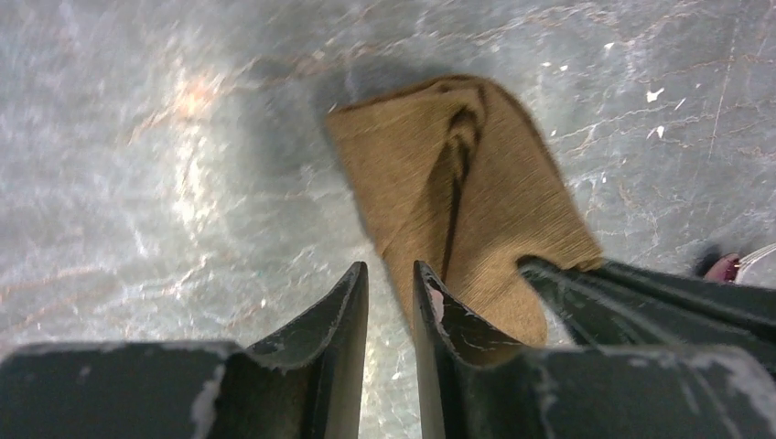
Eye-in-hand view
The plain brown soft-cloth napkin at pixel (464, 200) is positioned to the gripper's right.
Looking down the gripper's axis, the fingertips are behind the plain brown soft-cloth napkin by 3.4 centimeters.
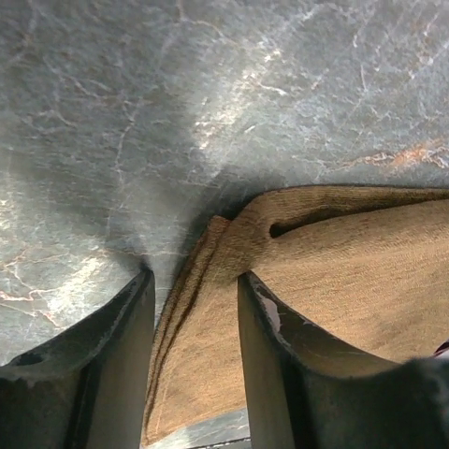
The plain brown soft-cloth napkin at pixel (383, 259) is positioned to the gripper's right.
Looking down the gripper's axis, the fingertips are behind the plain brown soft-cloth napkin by 2.4 centimeters.
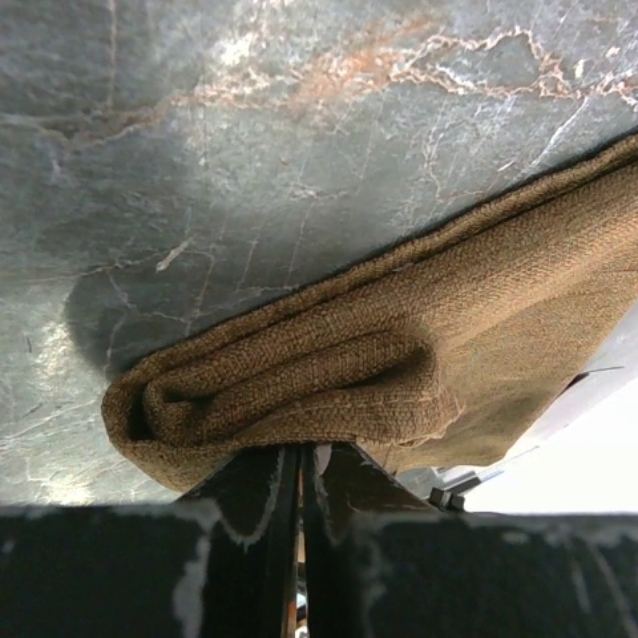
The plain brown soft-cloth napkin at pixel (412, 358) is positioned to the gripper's right.
